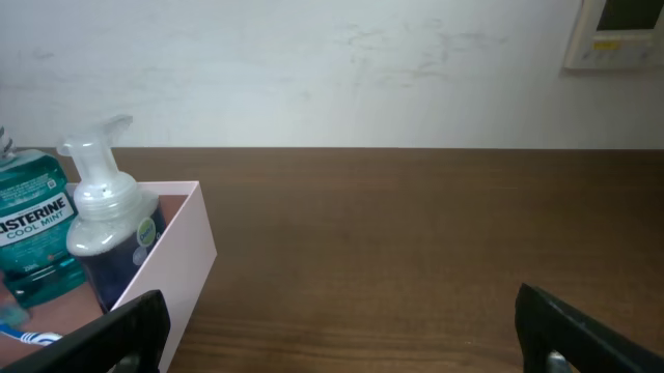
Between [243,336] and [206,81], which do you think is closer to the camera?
[243,336]

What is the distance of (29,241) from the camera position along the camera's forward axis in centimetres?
29.4

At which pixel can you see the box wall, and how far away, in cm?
[170, 263], 26.3 cm

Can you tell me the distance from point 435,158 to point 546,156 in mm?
190

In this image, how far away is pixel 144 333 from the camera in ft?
0.255

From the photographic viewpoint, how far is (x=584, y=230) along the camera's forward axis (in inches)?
15.69

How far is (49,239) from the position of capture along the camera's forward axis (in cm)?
30.5

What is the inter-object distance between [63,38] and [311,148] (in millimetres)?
462

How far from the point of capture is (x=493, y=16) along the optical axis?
1.668ft

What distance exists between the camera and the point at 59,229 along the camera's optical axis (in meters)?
0.310

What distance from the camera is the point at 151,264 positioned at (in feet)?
0.773

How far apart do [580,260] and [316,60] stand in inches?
17.99

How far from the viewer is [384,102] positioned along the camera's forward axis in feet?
1.925

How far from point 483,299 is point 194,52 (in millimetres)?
561

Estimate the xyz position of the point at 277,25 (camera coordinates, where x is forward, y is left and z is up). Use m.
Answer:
(0.539, 0.083, 0.258)

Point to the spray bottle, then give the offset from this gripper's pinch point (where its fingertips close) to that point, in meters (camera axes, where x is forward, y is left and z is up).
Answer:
(104,211), offset (0.150, 0.165, 0.015)

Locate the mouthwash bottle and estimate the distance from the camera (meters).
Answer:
(37, 233), 0.296 meters

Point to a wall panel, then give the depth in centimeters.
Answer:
(617, 30), 49.3 centimeters

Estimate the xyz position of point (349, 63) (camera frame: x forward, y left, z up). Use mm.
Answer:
(560, -33, 203)

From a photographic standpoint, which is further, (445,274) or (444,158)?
(444,158)

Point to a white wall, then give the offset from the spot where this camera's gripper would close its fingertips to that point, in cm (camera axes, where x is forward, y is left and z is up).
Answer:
(310, 72), offset (47.6, 3.1, 22.8)

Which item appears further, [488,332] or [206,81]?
[206,81]
